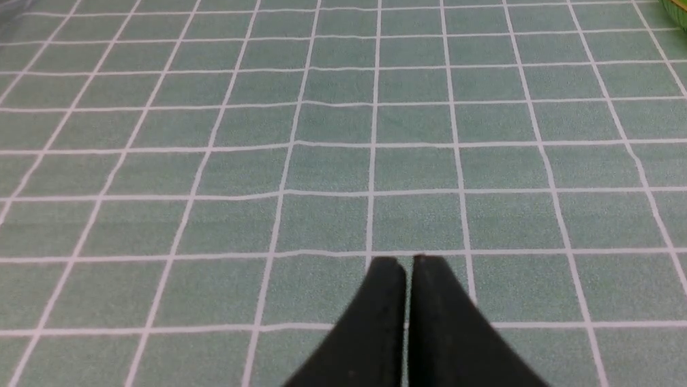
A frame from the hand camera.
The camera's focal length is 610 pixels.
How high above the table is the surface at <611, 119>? 0.0 cm
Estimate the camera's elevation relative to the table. 23.1 cm
